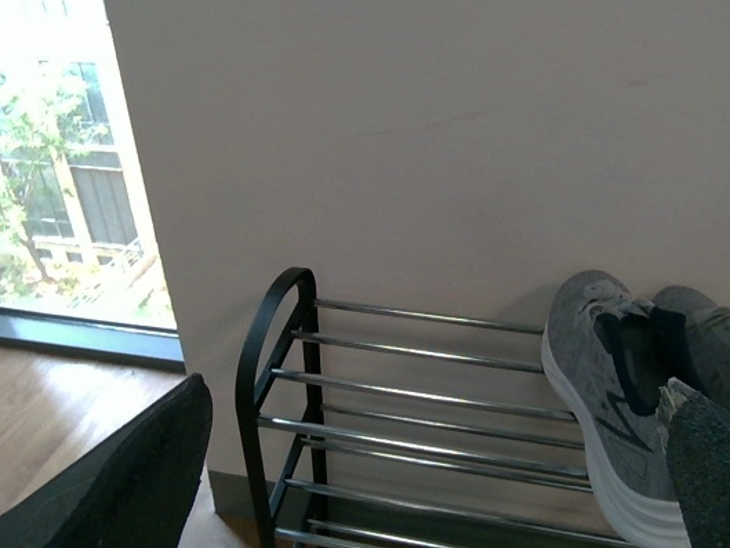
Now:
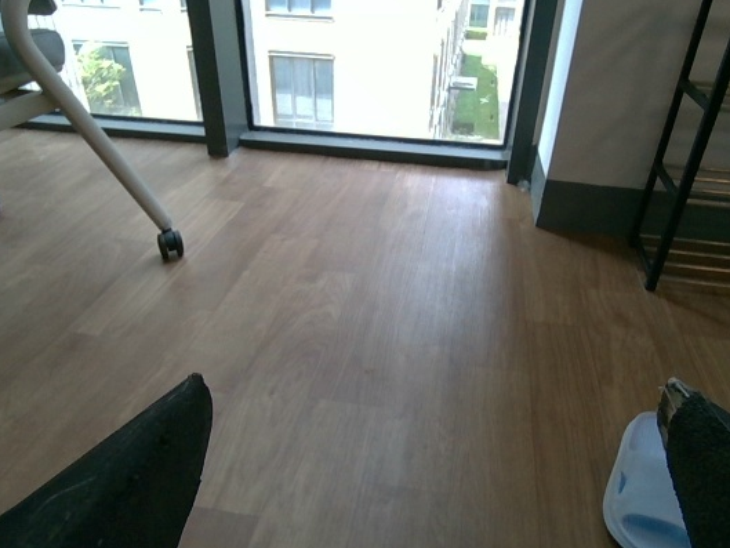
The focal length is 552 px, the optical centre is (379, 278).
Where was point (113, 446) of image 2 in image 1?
on the gripper
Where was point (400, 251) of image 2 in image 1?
hidden
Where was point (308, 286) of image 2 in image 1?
hidden
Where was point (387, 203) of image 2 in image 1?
hidden
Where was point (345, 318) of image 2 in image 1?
hidden
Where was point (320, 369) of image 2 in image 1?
hidden
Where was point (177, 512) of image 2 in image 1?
on the gripper
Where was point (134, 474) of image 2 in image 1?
on the gripper
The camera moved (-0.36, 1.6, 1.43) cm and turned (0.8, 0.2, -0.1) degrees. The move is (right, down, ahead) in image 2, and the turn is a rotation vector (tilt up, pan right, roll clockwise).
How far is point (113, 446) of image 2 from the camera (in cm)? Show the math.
Same point in image 1: it moves with the camera, so can't triangulate
Estimated depth ~ 7.8 cm
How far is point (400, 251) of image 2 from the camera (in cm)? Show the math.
Same point in image 1: hidden, so can't triangulate
Estimated depth ~ 110.7 cm
